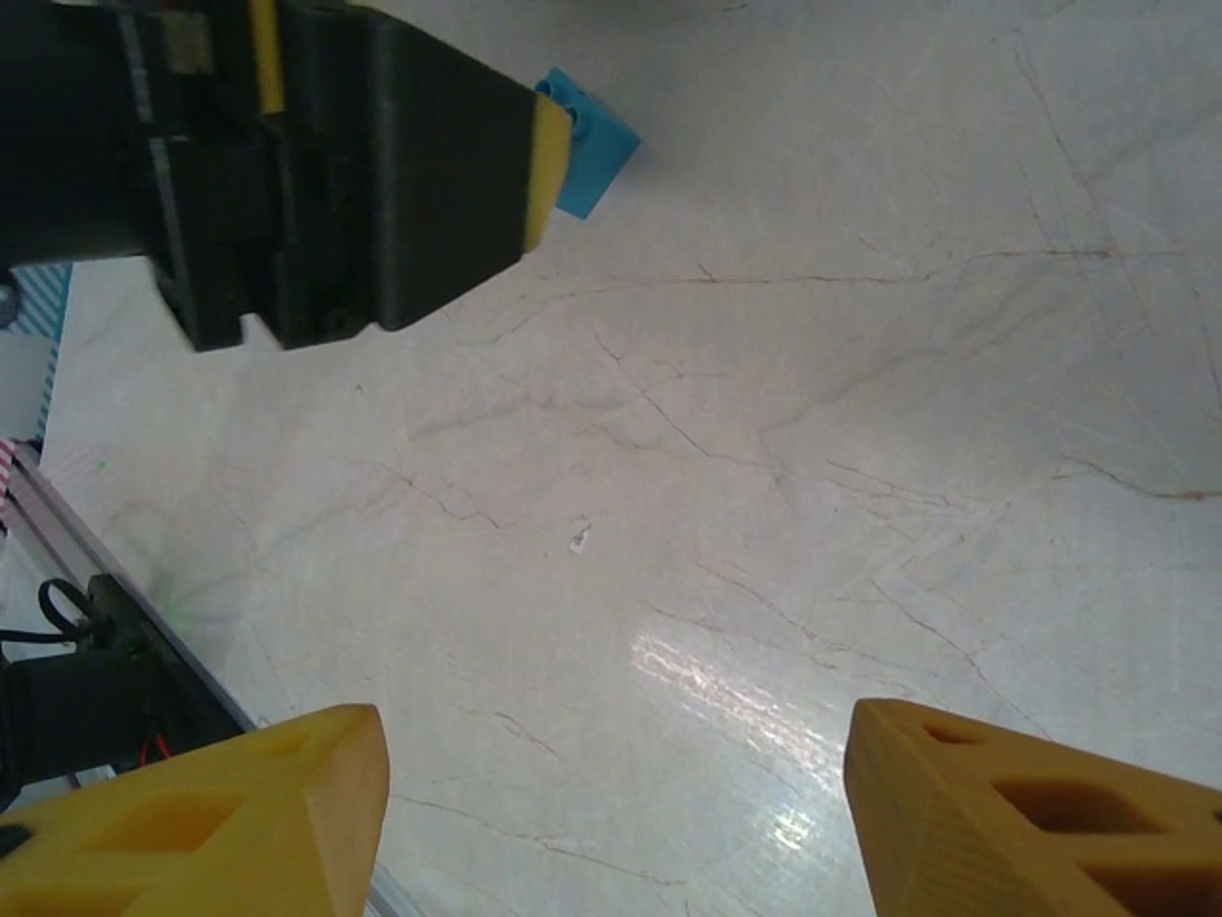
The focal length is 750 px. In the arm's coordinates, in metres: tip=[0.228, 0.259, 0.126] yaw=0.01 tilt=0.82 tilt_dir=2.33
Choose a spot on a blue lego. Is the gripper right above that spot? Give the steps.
Blue lego: pixel (604, 142)
Going straight down, the gripper lands at: (887, 640)
Gap right in the image: about -0.074 m
Gap up in the image: about 0.148 m
Image right, in the arm's axes = (cos(yaw), sin(yaw)) = (cos(0.01), sin(0.01)) = (1.000, 0.010)
Image up, in the arm's axes = (-sin(yaw), cos(yaw)) = (-0.010, 1.000)
Move = gap right * image right + gap up * image up = -0.074 * (1.000, 0.010) + 0.148 * (-0.010, 1.000) = (-0.075, 0.147) m
New position = tip + move = (0.228, 0.259) + (-0.075, 0.147) = (0.153, 0.406) m
Distance to move = sqrt((-0.075)^2 + 0.147^2) = 0.165 m
Lined up (within 0.02 m)? 0.165 >= 0.02, so no
